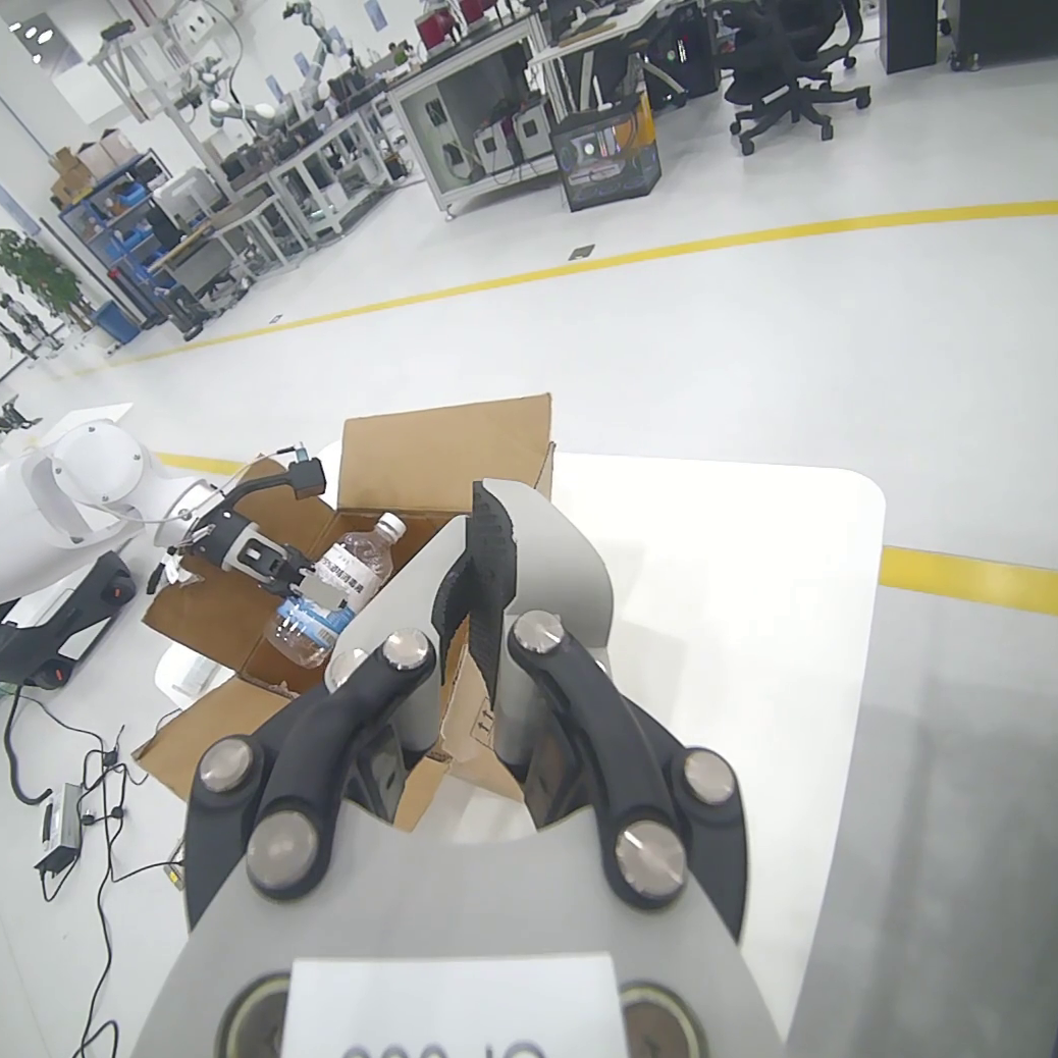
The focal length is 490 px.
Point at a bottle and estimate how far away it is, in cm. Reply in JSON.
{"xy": [304, 629], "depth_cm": 47.2}
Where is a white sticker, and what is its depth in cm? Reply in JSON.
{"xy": [517, 1014], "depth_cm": 4.3}
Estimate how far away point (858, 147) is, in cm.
201.2
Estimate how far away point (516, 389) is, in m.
2.028
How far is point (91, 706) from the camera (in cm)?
190.2
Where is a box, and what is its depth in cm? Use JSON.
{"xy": [417, 465], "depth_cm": 56.3}
